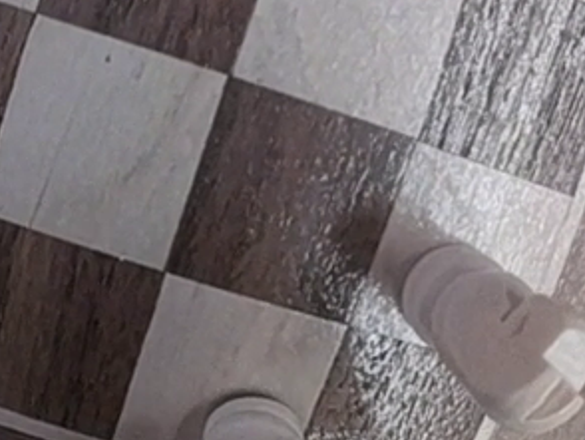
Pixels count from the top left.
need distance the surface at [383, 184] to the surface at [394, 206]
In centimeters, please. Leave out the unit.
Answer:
0.4
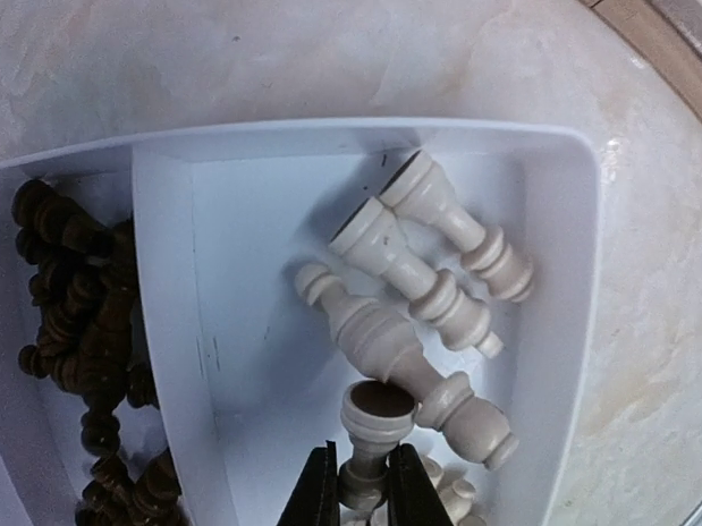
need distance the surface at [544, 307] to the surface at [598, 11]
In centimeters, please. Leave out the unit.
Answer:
10.4
